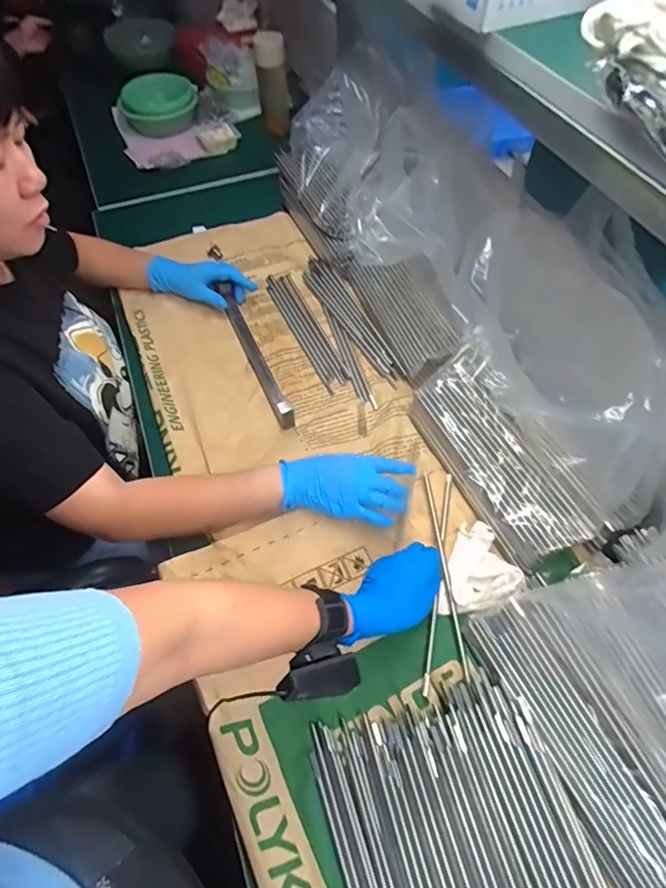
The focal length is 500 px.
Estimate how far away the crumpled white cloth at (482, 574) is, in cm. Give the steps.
Edges: (479, 521), (479, 612)
Physical size ≈ 11.4 cm
Apparent size = 612 - 521 = 91 px
Distance = focal length × physical size / apparent size = 500 × 11.4 / 91 = 62.6 cm
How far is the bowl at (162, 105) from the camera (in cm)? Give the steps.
Edges: (116, 102), (198, 102)
Physical size ≈ 19.8 cm
Apparent size = 198 - 116 = 82 px
Distance = focal length × physical size / apparent size = 500 × 19.8 / 82 = 120.7 cm
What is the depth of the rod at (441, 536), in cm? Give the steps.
Edges: (429, 477), (426, 699)
Physical size ≈ 28.3 cm
Apparent size = √((429 - 426)² + (699 - 477)²) = 222 px
Distance = focal length × physical size / apparent size = 500 × 28.3 / 222 = 63.7 cm
